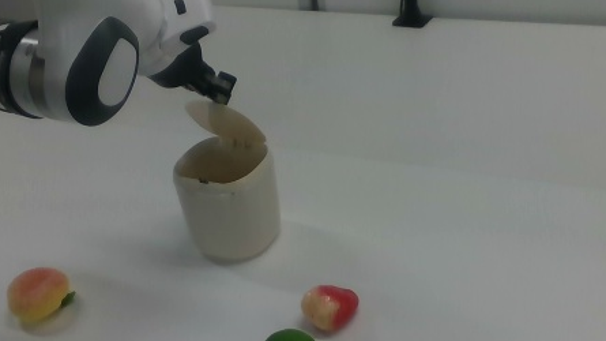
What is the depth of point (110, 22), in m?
0.839
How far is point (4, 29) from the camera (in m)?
0.876
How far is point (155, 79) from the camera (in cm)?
98.9
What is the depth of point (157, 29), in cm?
91.1
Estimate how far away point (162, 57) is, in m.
0.935
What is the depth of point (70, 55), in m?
0.816
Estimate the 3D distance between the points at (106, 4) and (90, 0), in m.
0.021
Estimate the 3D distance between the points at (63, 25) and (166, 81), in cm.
19.3
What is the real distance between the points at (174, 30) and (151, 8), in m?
0.035
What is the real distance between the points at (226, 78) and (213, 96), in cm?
6.2
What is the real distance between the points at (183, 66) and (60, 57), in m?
0.190
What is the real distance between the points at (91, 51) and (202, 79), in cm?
21.1
